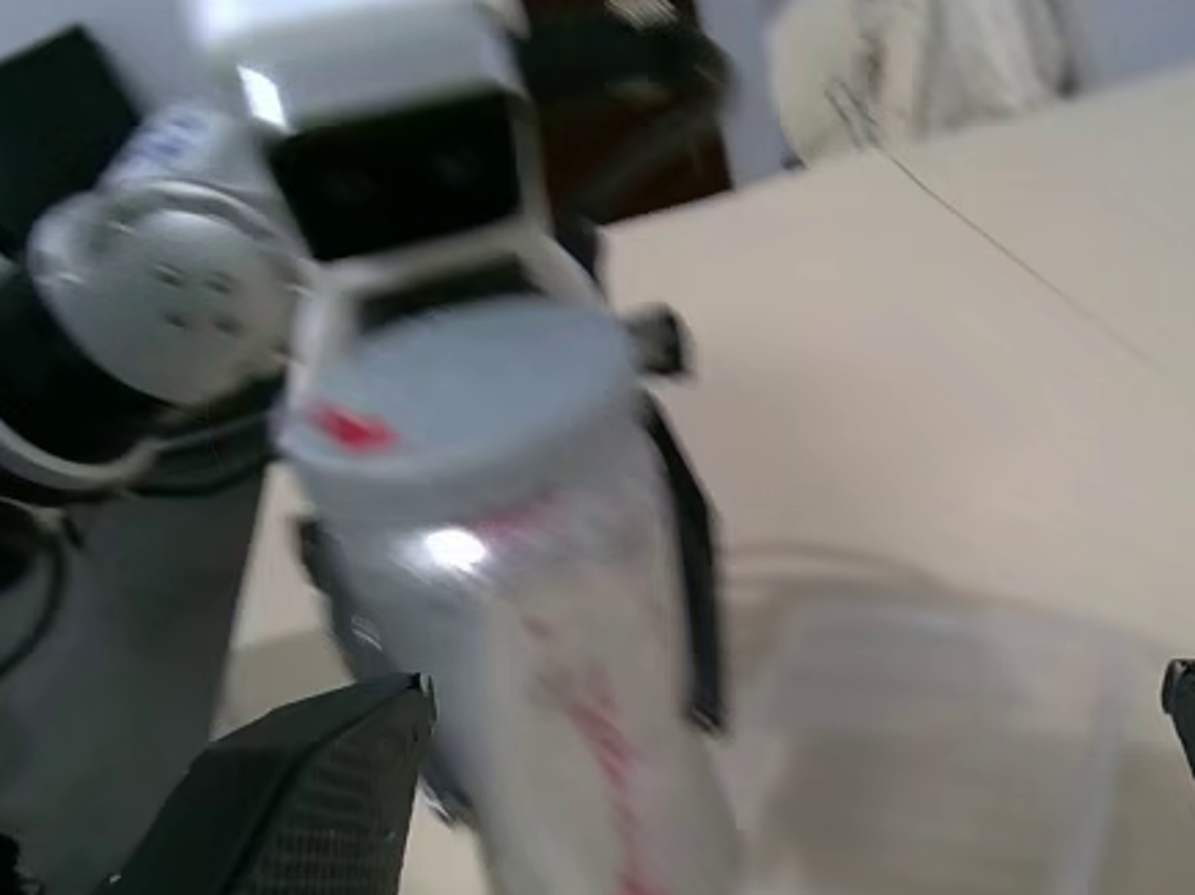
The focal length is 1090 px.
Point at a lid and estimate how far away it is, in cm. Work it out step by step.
Location: (457, 410)
Edges: (284, 455), (633, 368)
Apparent span = √((633 - 284)² + (455 - 368)²) = 360 px
Physical span ≈ 4.7 cm
Depth = focal length × physical span / apparent span = 1090 × 4.7 / 360 = 14.2 cm
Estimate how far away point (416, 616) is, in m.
0.142
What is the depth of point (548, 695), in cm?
15.0
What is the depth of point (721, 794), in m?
0.186
